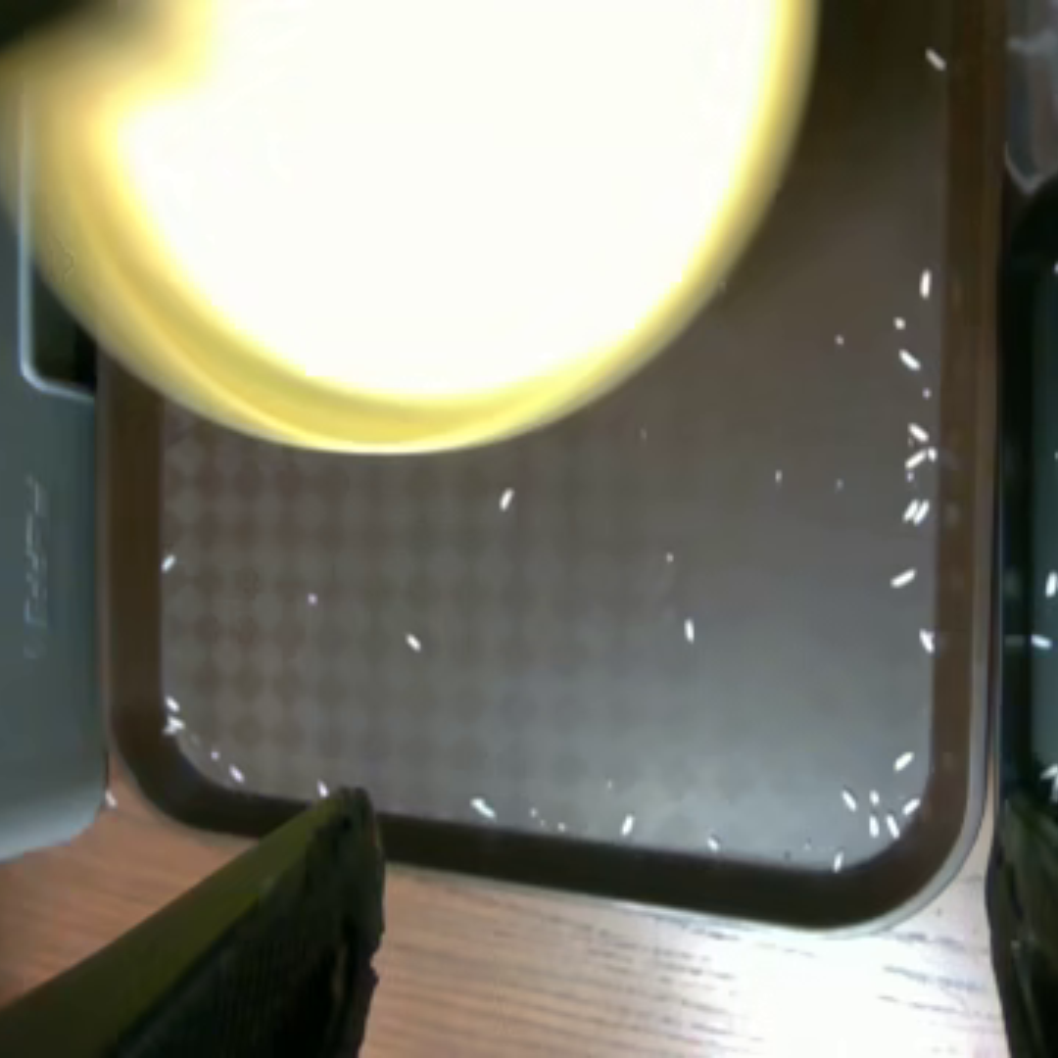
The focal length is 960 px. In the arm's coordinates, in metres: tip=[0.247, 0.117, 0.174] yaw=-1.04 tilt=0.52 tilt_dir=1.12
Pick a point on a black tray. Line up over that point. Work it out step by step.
Black tray: pixel (559, 715)
Spot straight below the gripper: (871, 651)
Gap right in the image ≈ -0.096 m
Gap up in the image ≈ -0.025 m
Image right, in the arm's axes = (cos(yaw), sin(yaw)) = (cos(-1.04), sin(-1.04)) = (0.506, -0.862)
Image up, in the arm's axes = (-sin(yaw), cos(yaw)) = (0.862, 0.506)
Move = gap right × image right + gap up × image up = -0.096 × (0.506, -0.862) + (-0.025) × (0.862, 0.506) = (-0.070, 0.070) m
Target = tip + move = (0.247, 0.117) + (-0.070, 0.070) = (0.177, 0.187) m
Length of the move = √((-0.070)² + 0.070²) = 0.099 m
Lined up to begin with (within 0.02 m)? 0.099 ≥ 0.02, so no
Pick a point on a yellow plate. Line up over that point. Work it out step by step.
Yellow plate: pixel (398, 207)
Spot straight below the gripper: (871, 651)
Gap right in the image ≈ -0.103 m
Gap up in the image ≈ 0.109 m
Image right, in the arm's axes = (cos(yaw), sin(yaw)) = (cos(-1.04), sin(-1.04)) = (0.506, -0.862)
Image up, in the arm's axes = (-sin(yaw), cos(yaw)) = (0.862, 0.506)
Move = gap right × image right + gap up × image up = -0.103 × (0.506, -0.862) + 0.109 × (0.862, 0.506) = (0.042, 0.144) m
Target = tip + move = (0.247, 0.117) + (0.042, 0.144) = (0.289, 0.261) m
Length of the move = √(0.042² + 0.144²) = 0.150 m
Lined up to begin with (within 0.02 m)? 0.150 ≥ 0.02, so no
